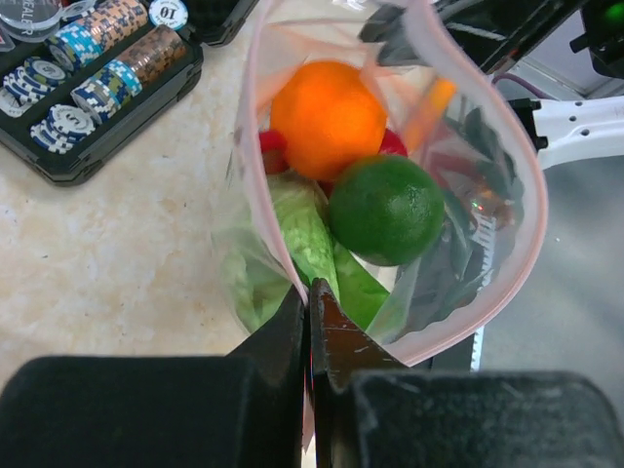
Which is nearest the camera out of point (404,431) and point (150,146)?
point (404,431)
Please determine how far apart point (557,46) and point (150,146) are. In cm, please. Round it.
67
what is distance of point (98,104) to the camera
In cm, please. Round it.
39
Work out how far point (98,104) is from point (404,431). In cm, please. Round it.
44
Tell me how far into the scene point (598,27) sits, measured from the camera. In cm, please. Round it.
29
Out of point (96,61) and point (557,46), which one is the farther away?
point (557,46)
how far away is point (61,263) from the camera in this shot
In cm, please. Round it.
40
